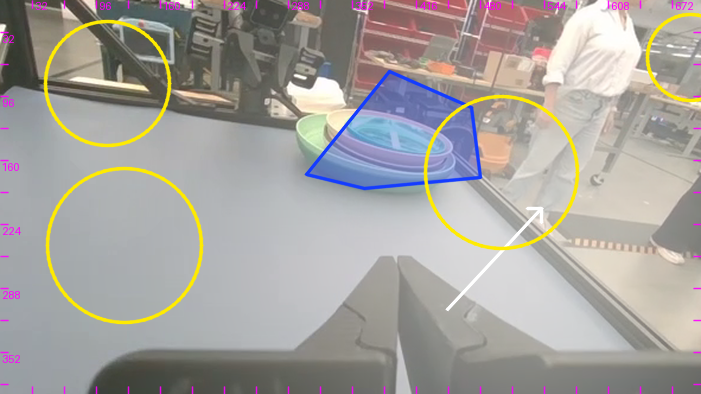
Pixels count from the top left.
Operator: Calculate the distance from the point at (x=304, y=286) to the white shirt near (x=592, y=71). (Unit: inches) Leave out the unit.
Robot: 80.6
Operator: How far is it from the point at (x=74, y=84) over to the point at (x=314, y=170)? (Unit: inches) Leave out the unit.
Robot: 18.3
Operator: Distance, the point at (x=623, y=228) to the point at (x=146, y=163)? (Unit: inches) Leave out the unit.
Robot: 126.3
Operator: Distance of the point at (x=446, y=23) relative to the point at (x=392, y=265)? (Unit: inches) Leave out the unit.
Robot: 161.7
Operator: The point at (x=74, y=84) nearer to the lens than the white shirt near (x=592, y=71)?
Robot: yes
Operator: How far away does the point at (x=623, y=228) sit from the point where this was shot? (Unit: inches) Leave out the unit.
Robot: 108.2
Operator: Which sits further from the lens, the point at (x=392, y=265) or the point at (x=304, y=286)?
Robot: point at (x=304, y=286)
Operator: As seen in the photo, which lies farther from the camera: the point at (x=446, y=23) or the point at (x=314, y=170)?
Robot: point at (x=446, y=23)
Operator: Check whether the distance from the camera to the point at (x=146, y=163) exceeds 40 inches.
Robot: no
